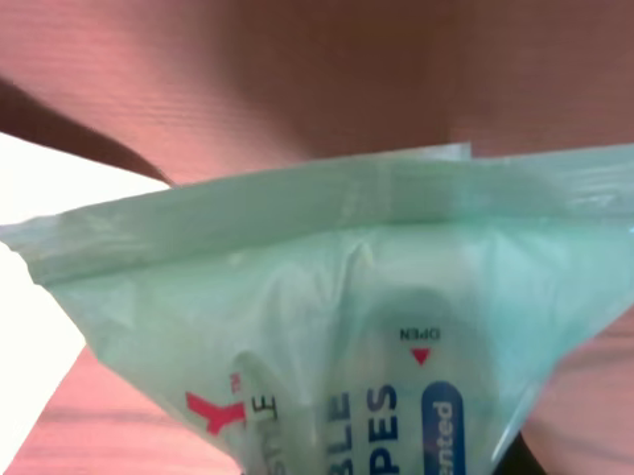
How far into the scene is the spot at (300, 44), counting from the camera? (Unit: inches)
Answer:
About 5.2 inches from the camera.
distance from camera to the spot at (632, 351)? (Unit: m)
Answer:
I'd say 0.161 meters.
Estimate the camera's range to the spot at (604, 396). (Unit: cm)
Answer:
The depth is 17.1 centimeters.
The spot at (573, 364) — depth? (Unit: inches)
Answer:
It's about 6.5 inches away.
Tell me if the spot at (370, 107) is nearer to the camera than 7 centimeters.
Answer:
nope
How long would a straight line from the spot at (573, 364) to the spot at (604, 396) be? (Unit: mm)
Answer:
That's roughly 23 millimeters.
